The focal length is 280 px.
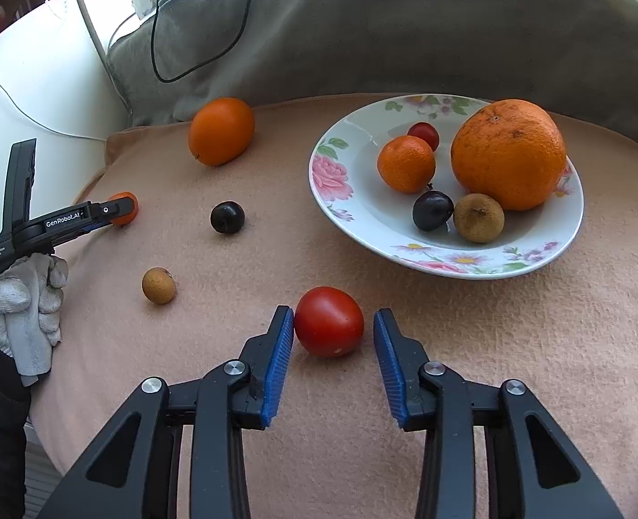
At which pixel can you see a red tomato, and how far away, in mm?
(328, 322), 113 mm

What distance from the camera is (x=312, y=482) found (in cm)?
9.0

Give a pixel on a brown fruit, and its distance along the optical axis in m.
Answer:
(160, 284), 0.162 m

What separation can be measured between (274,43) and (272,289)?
0.769 feet

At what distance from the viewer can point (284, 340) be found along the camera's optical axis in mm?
102

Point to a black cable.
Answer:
[152, 44]

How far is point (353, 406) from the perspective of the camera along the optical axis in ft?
0.356

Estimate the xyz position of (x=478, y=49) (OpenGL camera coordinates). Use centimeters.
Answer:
(14.2, 18.7, -16.5)

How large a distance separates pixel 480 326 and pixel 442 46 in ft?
0.766

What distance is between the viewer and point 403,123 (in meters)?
0.198

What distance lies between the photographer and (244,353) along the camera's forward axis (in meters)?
0.089

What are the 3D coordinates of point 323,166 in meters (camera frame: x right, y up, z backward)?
(0.003, 0.059, -0.170)

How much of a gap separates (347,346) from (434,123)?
18.5 cm

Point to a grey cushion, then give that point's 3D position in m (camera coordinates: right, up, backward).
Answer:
(374, 36), at (0.048, 0.200, -0.188)

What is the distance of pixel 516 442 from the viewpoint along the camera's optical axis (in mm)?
44

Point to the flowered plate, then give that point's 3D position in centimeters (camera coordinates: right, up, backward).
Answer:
(356,212), at (2.0, 2.5, -14.7)

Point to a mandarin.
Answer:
[405, 162]

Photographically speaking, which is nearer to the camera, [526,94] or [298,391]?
[298,391]

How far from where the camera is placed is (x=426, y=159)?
0.148 m

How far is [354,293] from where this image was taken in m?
0.144

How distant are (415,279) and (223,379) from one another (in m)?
0.106

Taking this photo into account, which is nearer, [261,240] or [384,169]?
[384,169]

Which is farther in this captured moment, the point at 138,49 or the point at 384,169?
the point at 138,49
